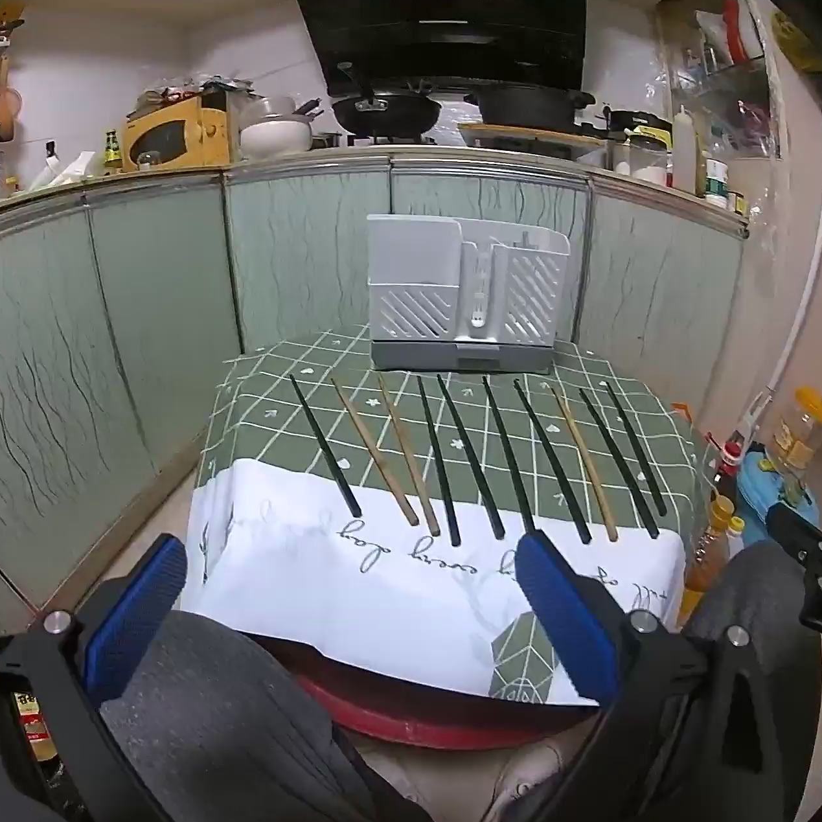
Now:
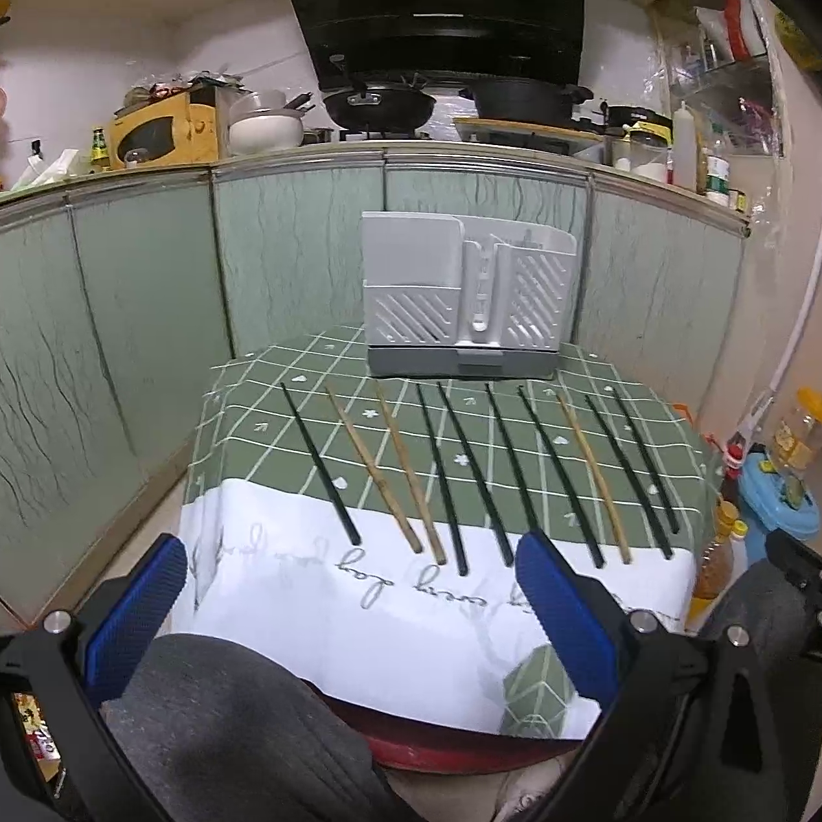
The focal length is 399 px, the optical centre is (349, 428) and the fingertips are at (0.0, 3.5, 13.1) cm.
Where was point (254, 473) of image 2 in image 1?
[264, 454]
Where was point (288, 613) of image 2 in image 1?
[293, 580]
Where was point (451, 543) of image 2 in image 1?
[445, 517]
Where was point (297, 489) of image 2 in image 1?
[304, 468]
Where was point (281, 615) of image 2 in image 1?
[287, 580]
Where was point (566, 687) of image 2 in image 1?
[552, 655]
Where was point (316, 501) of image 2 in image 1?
[322, 479]
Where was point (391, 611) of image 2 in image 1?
[388, 576]
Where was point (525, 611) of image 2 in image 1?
[512, 579]
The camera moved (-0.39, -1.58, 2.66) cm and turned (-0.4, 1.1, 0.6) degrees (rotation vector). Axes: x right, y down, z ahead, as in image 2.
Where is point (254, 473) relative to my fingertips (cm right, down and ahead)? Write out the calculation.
Match in image 1: (264, 454)
Lens distortion: small
Without the rotation = (264, 454) rotated by (0.4, -1.1, -0.6) degrees = (256, 452)
Disparity in y = 452 - 473 = -21 px
Pixels from centre = 452 - 428 = 24 px
Depth = (focal length · move down - pixels from centre · move ahead) / disparity = (399 · (-1.58) - 24 · 2.66) / (-21) = (-630.42 - 63.84) / (-21) = -694.26 / (-21) = 33.1 cm
Right of the camera ≈ -8.1 cm
Down from the camera ≈ 3.8 cm
Offset = (right, down, depth) - fingertips = (-8.1, 3.8, 33.1) - (0.0, 3.5, 13.1) = (-8.1, 0.3, 20.0) cm
Would closing now pinch that exact spot? no
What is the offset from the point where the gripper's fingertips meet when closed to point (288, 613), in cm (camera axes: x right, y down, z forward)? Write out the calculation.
Match in image 1: (293, 580)
Lens distortion: too large to triangulate
Depth ≈ 23.8 cm
Right of the camera ≈ -4.0 cm
Down from the camera ≈ 12.1 cm
Offset = (right, down, depth) - fingertips = (-4.0, 12.1, 23.8) - (0.0, 3.5, 13.1) = (-4.0, 8.6, 10.7) cm
Would closing now pinch that exact spot? no
